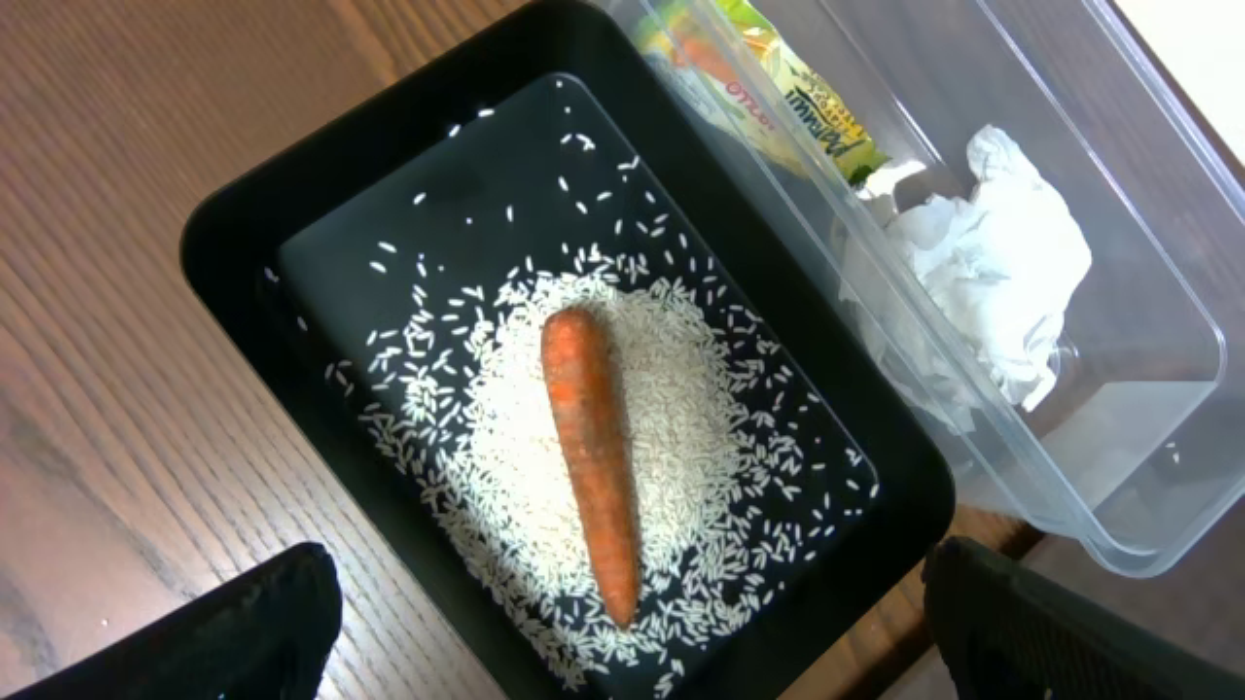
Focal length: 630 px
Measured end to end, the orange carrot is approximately 13.0 cm.
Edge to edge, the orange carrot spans 2.5 cm.
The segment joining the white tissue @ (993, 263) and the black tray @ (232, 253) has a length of 31.7 cm.
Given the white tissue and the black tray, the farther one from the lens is the white tissue.
